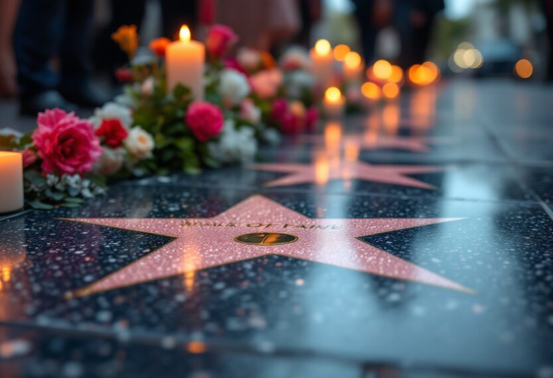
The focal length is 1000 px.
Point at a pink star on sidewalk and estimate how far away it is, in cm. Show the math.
Pixel: (263, 239)
Opposite edges: (64, 219), (456, 219)
Size in pixels = 456 - 64 = 392 px
True size ≈ 66.2 cm
Depth = focal length × true size / size in pixels = 1000 × 66.2 / 392 = 168.9 cm
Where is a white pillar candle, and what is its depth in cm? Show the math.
Pixel: (186, 64)
Opposite edges: (182, 26), (194, 99)
Size in pixels = √((194 - 182)² + (99 - 26)²) = 74 px
True size ≈ 18.0 cm
Depth = focal length × true size / size in pixels = 1000 × 18.0 / 74 = 243.2 cm
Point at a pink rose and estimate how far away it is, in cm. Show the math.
Pixel: (66, 142)
Opposite edges: (38, 117), (91, 166)
Size in pixels = √((91 - 38)² + (166 - 117)²) = 72 px
True size ≈ 14.0 cm
Depth = focal length × true size / size in pixels = 1000 × 14.0 / 72 = 194.4 cm
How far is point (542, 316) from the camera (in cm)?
142.7
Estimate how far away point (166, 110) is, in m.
2.397
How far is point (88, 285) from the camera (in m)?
1.499
